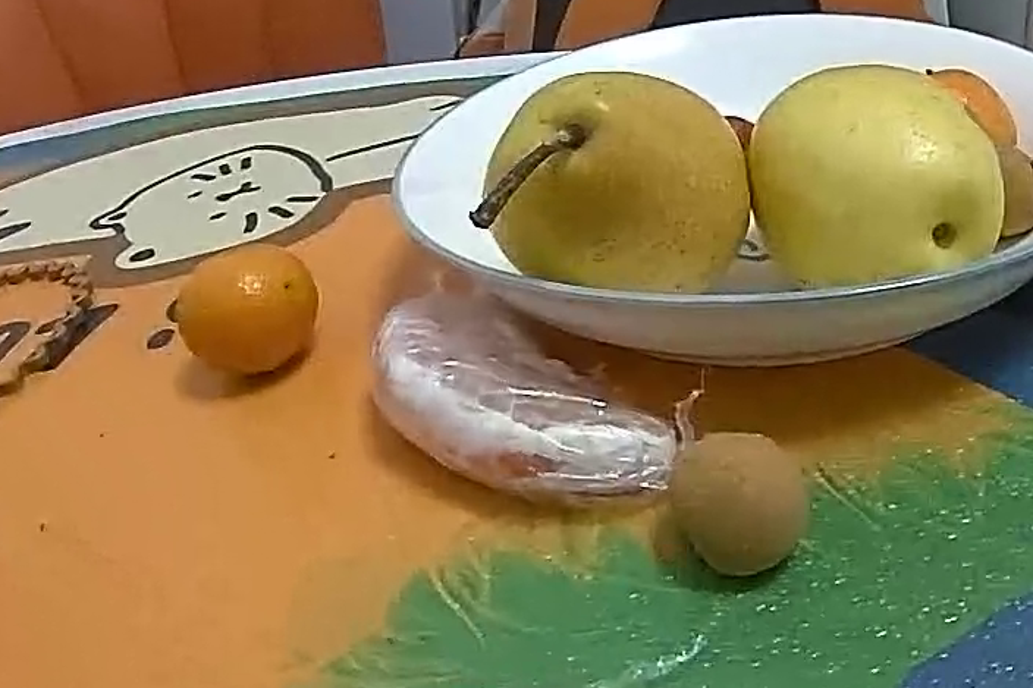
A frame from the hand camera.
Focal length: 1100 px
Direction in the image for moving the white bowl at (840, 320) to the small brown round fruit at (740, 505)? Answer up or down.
down
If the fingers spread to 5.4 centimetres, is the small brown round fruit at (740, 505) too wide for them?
no
